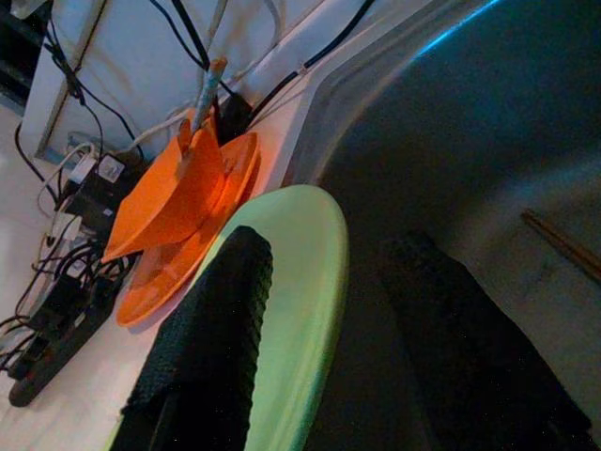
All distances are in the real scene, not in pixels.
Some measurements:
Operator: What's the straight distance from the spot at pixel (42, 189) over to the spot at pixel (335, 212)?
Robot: 781 mm
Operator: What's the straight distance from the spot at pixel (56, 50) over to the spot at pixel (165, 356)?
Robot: 548 mm
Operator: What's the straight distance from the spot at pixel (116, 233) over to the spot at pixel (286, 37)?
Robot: 268 mm
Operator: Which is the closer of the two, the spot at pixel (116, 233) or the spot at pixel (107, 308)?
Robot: The spot at pixel (116, 233)
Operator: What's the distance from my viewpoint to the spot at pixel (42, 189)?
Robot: 743 mm
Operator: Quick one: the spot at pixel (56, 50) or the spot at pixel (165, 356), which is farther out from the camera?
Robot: The spot at pixel (56, 50)
